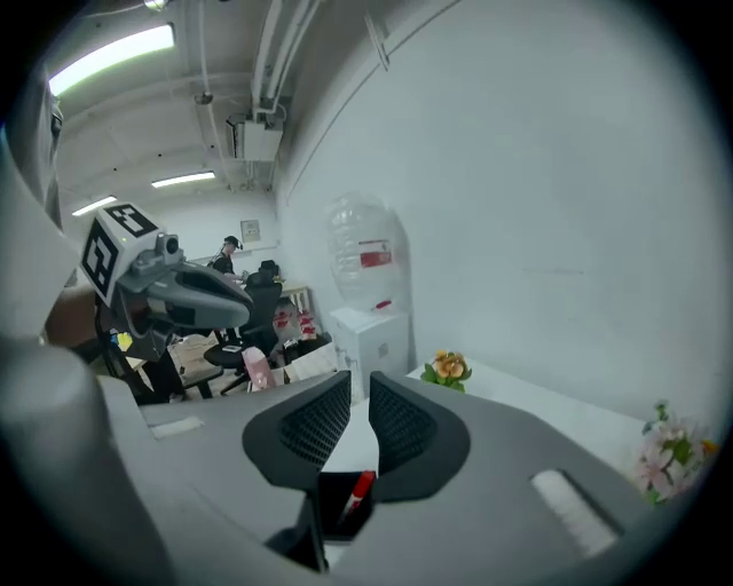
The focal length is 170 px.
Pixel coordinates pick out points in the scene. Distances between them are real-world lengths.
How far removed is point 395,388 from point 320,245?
163.4 centimetres

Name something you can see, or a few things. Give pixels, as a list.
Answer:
- marker (360,489)
- holder (338,506)

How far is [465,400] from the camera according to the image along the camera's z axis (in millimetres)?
67

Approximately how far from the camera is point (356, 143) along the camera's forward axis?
0.823 metres

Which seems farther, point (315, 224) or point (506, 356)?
point (315, 224)

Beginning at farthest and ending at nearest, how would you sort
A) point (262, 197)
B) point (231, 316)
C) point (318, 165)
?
point (262, 197)
point (318, 165)
point (231, 316)

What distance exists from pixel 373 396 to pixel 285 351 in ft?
4.071

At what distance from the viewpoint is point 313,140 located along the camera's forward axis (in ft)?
4.299

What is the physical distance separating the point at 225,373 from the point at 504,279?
241.9 centimetres

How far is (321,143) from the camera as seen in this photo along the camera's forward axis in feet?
3.908

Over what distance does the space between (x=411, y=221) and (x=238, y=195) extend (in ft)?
14.511

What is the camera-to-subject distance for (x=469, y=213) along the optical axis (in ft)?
1.526

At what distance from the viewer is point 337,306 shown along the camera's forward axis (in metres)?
1.523

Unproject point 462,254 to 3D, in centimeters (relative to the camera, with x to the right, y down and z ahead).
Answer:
(32.1, -11.5, 52.0)

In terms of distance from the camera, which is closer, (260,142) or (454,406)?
(454,406)

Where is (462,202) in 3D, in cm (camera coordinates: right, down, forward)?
(30.9, -27.8, 47.3)

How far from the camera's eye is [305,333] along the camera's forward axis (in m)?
1.379

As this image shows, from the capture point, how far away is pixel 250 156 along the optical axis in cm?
193.9
